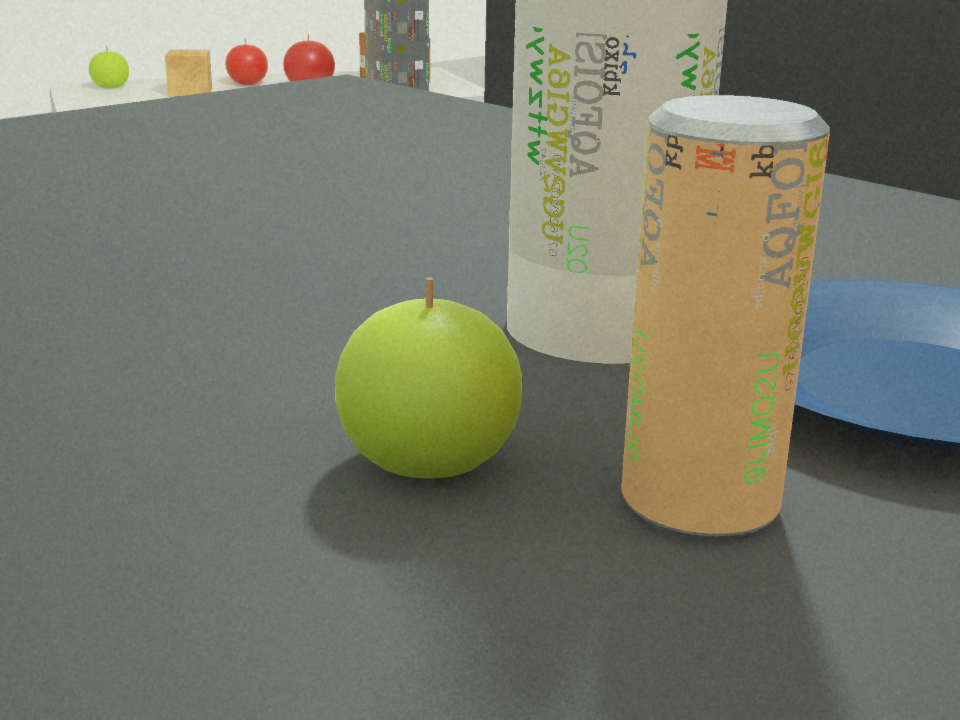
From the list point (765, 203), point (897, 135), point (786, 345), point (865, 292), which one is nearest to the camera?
point (765, 203)

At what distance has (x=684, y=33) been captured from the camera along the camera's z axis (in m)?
0.478

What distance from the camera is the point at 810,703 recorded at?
315 mm

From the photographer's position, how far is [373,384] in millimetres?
395

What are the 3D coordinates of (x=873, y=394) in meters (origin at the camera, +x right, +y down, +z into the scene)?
(0.159, 0.014, 0.490)

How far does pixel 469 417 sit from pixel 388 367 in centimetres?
3.1

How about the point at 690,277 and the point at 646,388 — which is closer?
the point at 690,277

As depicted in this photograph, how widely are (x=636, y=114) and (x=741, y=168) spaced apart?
0.152 metres

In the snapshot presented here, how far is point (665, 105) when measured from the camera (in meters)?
0.362

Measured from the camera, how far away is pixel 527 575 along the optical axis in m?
0.369

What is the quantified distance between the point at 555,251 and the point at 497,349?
120mm

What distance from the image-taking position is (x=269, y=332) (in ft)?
1.811

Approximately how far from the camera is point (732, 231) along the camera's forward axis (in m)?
0.346

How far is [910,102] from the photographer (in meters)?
1.015

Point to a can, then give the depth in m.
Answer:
(720, 310), 0.356 m

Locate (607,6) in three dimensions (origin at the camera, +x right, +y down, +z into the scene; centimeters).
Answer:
(4.9, -13.7, 46.9)

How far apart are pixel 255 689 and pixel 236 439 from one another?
14.9cm

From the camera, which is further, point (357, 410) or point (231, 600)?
point (357, 410)
